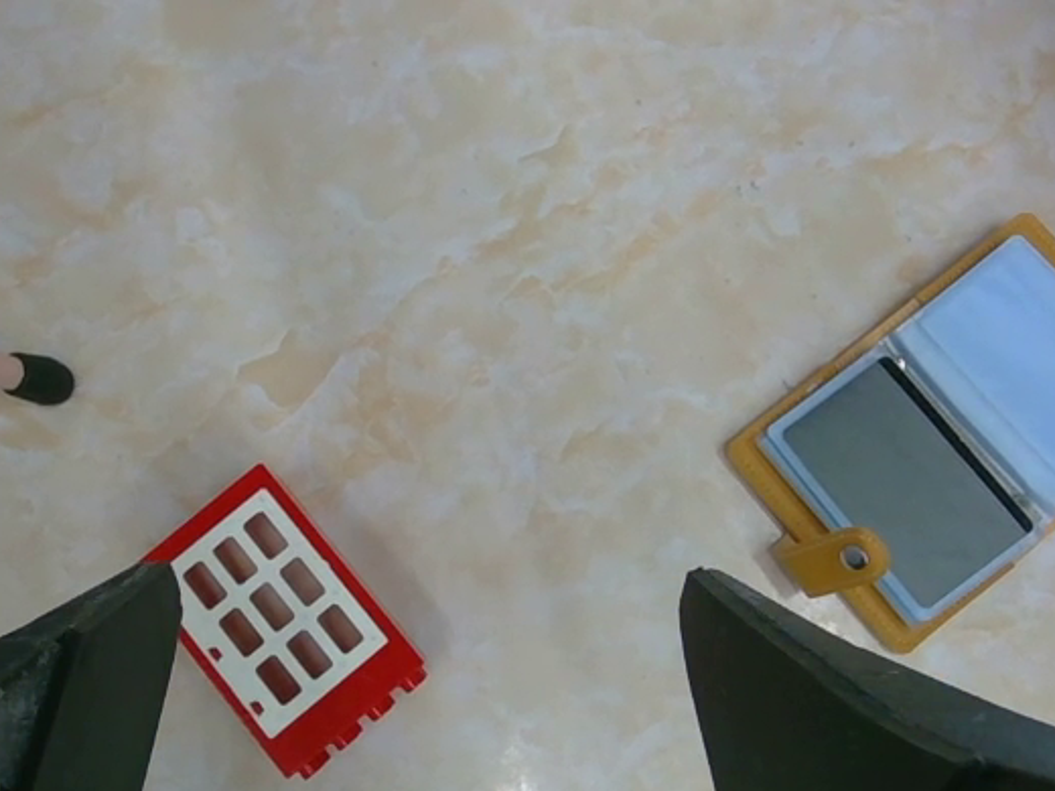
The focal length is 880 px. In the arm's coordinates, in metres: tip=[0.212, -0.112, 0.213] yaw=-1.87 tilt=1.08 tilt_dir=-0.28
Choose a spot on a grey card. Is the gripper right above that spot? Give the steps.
Grey card: at (903, 479)
Going straight down, the gripper lands at: (441, 632)
Offset right in the image ≈ 0.178 m
Offset up in the image ≈ 0.058 m
Image right, in the arm's axes = (cos(yaw), sin(yaw)) = (cos(-1.87), sin(-1.87)) = (-0.295, -0.956)
Image up, in the arm's axes = (-sin(yaw), cos(yaw)) = (0.956, -0.295)
Move = offset right × image right + offset up × image up = 0.178 × (-0.295, -0.956) + 0.058 × (0.956, -0.295) = (0.003, -0.187) m
New position = tip + move = (0.212, -0.112) + (0.003, -0.187) = (0.215, -0.299) m
Length of the move = √(0.003² + (-0.187)²) = 0.187 m
Lined up (within 0.02 m)? 0.187 ≥ 0.02, so no
